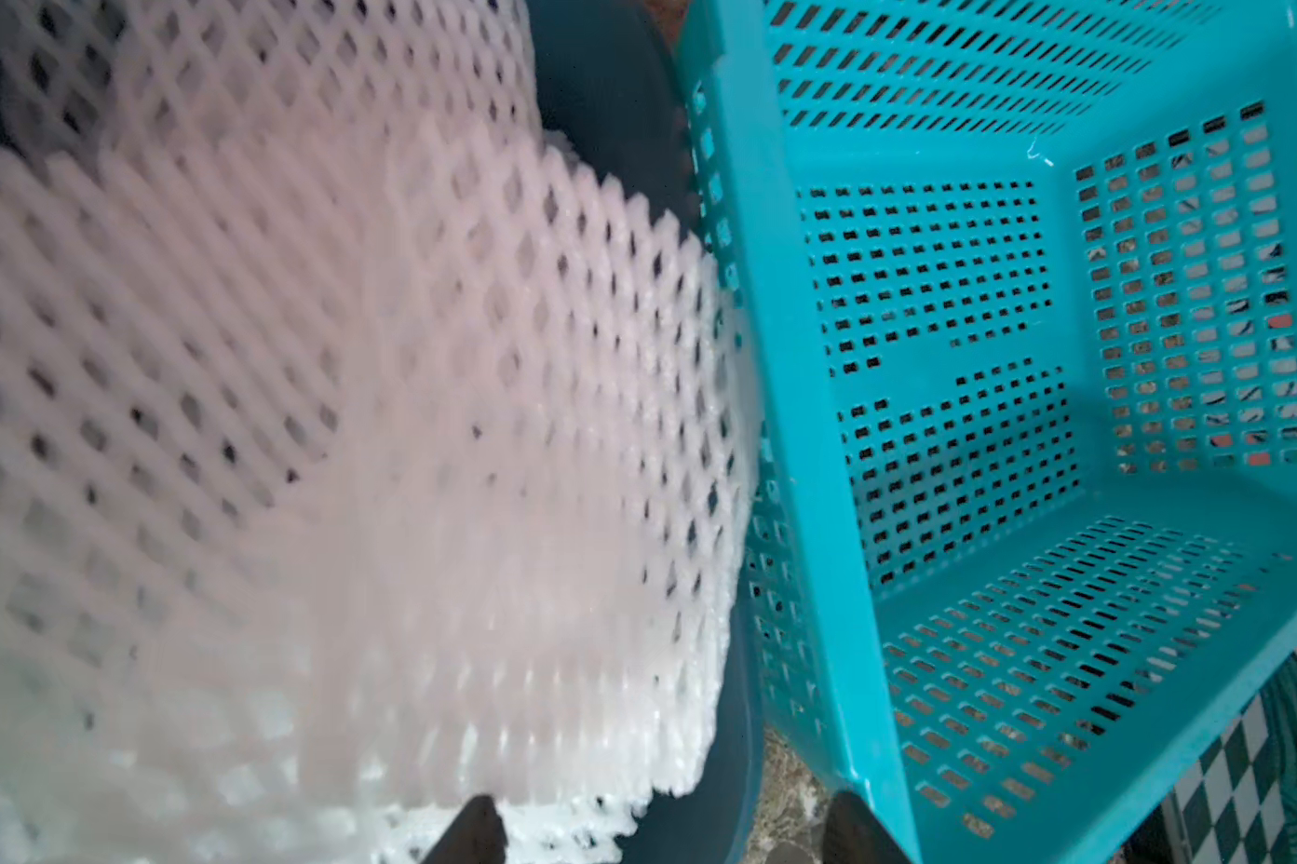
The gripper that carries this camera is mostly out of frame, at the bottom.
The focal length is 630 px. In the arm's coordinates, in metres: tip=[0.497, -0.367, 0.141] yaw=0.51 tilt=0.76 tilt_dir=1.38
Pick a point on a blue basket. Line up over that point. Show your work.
Blue basket: pixel (1038, 607)
Where the gripper would land: (571, 760)
Error right in the image ~ 0.237 m
Error up in the image ~ 0.010 m
Image right, in the arm's axes = (cos(yaw), sin(yaw)) = (cos(0.51), sin(0.51)) = (0.873, 0.488)
Image up, in the arm's axes = (-sin(yaw), cos(yaw)) = (-0.488, 0.873)
Move = error right * image right + error up * image up = 0.237 * (0.873, 0.488) + 0.010 * (-0.488, 0.873) = (0.202, 0.124) m
Goal = tip + move = (0.497, -0.367) + (0.202, 0.124) = (0.699, -0.243) m
Distance to move = sqrt(0.202**2 + 0.124**2) = 0.237 m
Lined up already (within 0.02 m)? 0.237 >= 0.02, so no
